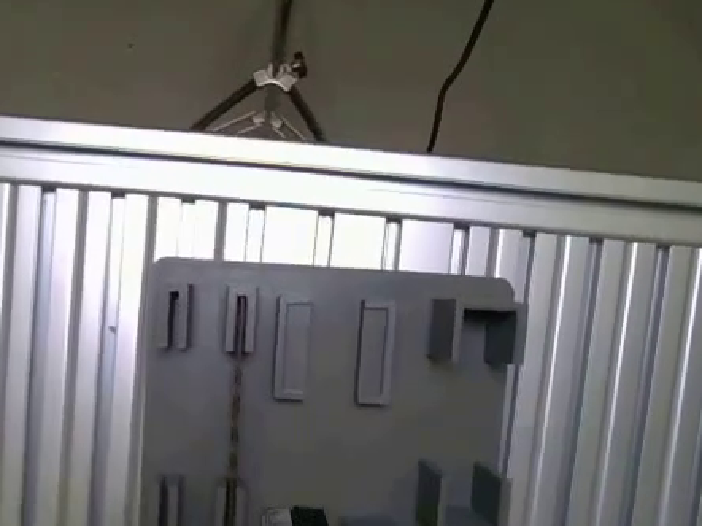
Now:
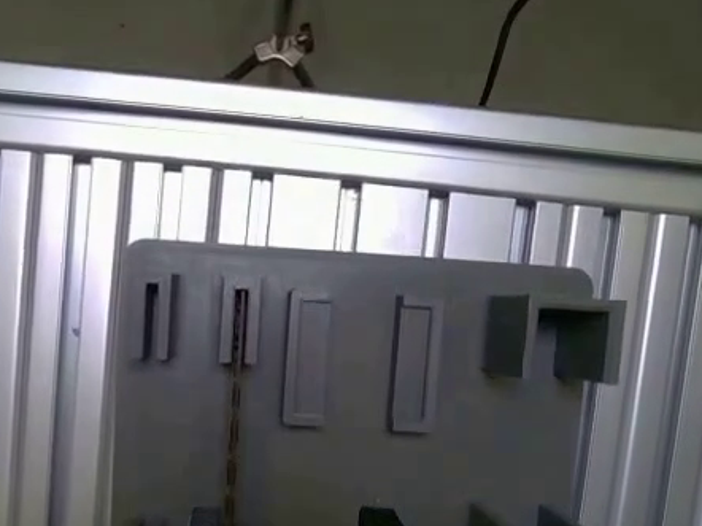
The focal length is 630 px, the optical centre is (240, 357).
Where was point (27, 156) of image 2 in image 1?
[76, 193]
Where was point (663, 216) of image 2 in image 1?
[568, 237]
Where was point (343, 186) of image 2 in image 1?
[321, 214]
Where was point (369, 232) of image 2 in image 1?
[340, 250]
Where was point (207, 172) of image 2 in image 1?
[214, 204]
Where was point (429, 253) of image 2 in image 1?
[387, 265]
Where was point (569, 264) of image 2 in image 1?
[496, 274]
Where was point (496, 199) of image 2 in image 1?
[438, 224]
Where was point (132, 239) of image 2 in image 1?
[157, 256]
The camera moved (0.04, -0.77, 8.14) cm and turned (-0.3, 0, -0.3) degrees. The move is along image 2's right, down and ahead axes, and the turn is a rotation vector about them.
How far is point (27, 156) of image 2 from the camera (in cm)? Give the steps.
Same point in image 1: (76, 193)
Lens distortion: small
With the camera's turn undone = (76, 193) rotated by (0.3, 0, 0.3) degrees = (77, 189)
Parallax in x = 77 − 27 = 50 px
Pixels from centre = 77 − 240 = -163 px
Depth = (focal length × move right − pixels from centre × move ahead) ÷ parallax = (630 × 0.04 − (-163) × 8.14) ÷ 50 = (25.2 − (-1326.82)) ÷ 50 = 1352.02 ÷ 50 = 27.0 cm
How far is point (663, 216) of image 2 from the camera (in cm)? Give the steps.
Same point in image 1: (568, 237)
Lens distortion: small
With the camera's turn undone = (568, 237) rotated by (0.3, 0, 0.3) degrees = (569, 235)
Parallax in x = 569 − 663 = -94 px
Pixels from centre = 569 − 240 = 329 px
Depth = (focal length × move right − pixels from centre × move ahead) ÷ parallax = (630 × 0.04 − 329 × 8.14) ÷ (-94) = (25.2 − 2678.06) ÷ (-94) = -2652.86 ÷ (-94) = 28.2 cm
